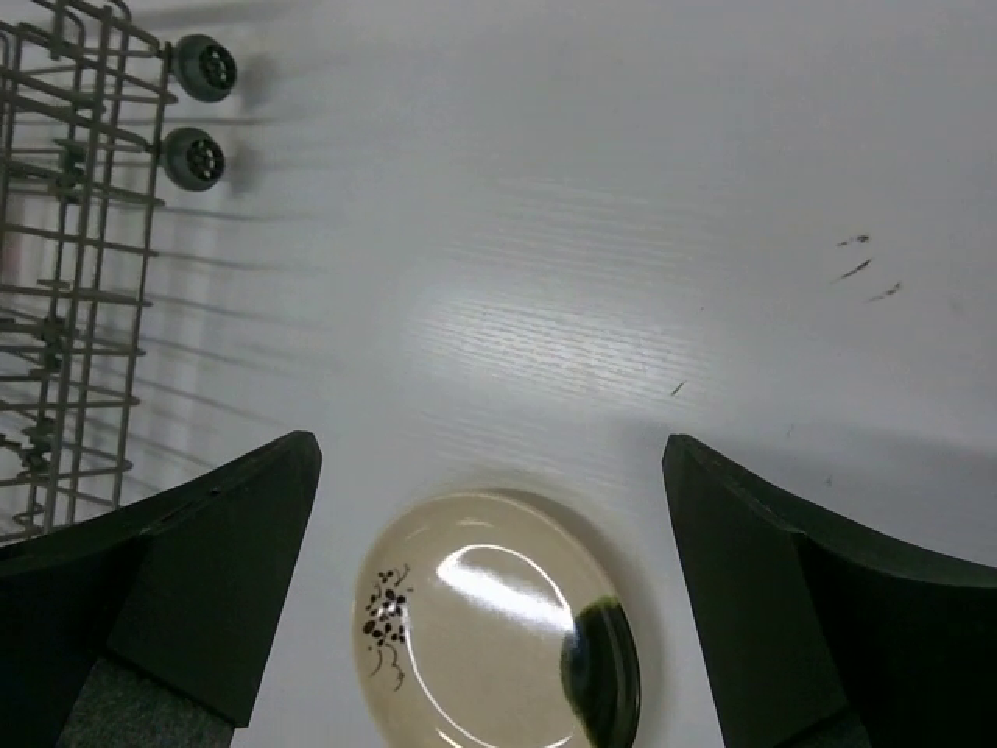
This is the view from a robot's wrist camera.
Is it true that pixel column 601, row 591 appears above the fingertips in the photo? no
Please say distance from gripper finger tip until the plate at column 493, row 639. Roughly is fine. 18 cm
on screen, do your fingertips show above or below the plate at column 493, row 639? above
